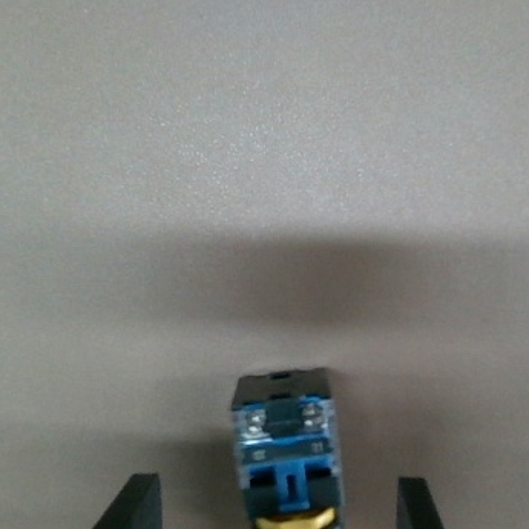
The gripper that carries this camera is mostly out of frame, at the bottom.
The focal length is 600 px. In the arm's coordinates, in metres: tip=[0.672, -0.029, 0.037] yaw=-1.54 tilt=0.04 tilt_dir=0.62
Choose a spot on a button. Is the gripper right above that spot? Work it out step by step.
Button: at (285, 509)
Spot straight below the gripper: (284, 492)
Gap right in the image ≈ 0.000 m
Gap up in the image ≈ -0.006 m
Image right, in the arm's axes = (cos(yaw), sin(yaw)) = (cos(-1.54), sin(-1.54)) = (0.031, -1.000)
Image up, in the arm's axes = (-sin(yaw), cos(yaw)) = (1.000, 0.031)
Move = gap right × image right + gap up × image up = 0.000 × (0.031, -1.000) + (-0.006) × (1.000, 0.031) = (-0.006, 0.000) m
Goal = tip + move = (0.672, -0.029) + (-0.006, 0.000) = (0.666, -0.029) m
Distance to move = √((-0.006)² + 0.000²) = 0.006 m
Lined up (within 0.02 m)? 0.006 < 0.02, so yes
